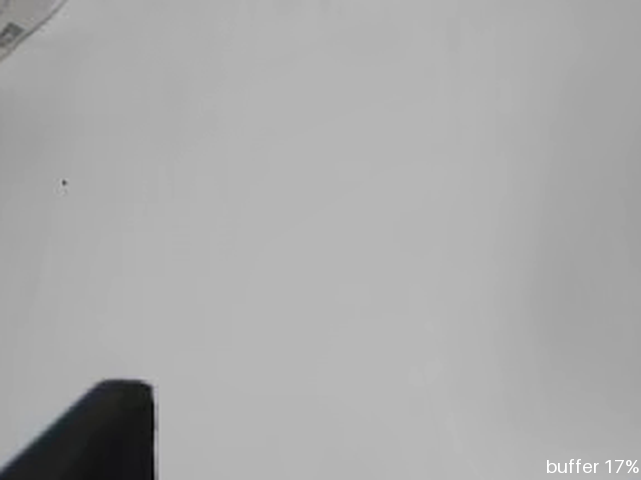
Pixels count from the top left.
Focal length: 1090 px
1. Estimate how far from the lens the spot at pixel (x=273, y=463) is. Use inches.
About 14.8 inches.
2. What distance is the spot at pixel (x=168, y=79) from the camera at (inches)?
About 16.2 inches.
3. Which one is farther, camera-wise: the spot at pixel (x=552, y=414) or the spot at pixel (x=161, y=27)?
The spot at pixel (x=161, y=27).
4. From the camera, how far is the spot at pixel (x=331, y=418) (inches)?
About 14.6 inches.
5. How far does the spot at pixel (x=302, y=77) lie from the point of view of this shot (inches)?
About 15.6 inches.
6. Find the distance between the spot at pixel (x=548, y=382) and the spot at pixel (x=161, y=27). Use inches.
About 7.6 inches.
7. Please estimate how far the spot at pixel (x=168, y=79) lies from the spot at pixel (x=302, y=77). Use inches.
About 2.0 inches.
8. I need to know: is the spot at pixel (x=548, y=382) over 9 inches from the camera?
Yes.
